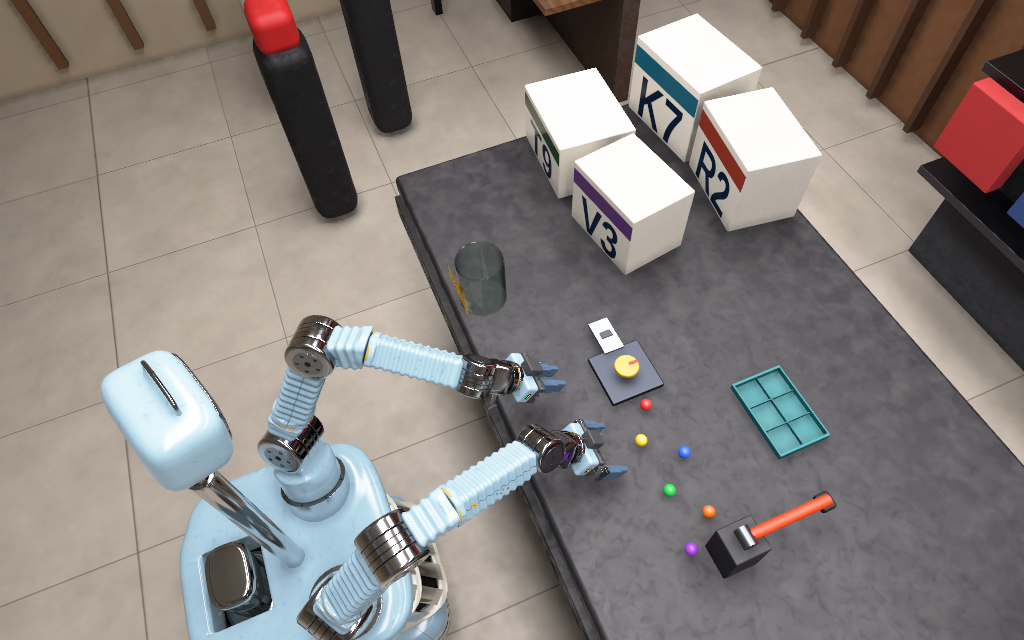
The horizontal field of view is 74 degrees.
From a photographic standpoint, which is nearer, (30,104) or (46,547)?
(46,547)

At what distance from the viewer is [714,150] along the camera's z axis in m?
1.74

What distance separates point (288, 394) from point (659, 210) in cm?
91.0

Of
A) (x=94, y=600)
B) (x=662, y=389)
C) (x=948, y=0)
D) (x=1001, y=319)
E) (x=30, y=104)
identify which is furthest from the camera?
(x=30, y=104)

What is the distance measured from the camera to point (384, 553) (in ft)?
3.57

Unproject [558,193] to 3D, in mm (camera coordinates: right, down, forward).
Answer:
(126, -343, 1849)

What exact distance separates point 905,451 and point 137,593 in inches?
84.13

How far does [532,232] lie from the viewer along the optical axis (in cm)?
180.5

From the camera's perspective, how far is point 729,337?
160.8 centimetres

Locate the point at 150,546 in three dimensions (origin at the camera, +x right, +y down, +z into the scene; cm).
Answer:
(-113.7, 71.2, 214.7)

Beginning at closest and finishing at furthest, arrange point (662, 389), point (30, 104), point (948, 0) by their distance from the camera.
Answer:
point (662, 389), point (948, 0), point (30, 104)

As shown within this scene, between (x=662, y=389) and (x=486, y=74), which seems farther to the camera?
(x=486, y=74)

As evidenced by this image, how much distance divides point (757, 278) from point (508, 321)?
63.0cm

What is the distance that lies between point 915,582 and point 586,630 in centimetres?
63.2

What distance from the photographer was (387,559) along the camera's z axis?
3.560ft

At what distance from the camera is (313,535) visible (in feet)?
5.31

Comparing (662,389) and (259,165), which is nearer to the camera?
(662,389)

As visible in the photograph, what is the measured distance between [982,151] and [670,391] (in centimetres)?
126.3

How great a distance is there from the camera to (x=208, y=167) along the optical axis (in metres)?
3.07

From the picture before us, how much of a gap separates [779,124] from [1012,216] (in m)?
0.84

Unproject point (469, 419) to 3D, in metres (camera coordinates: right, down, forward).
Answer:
(-0.146, 0.342, 2.347)

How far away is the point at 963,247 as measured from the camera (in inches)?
95.62

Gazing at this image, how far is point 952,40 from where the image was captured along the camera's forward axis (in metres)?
2.71
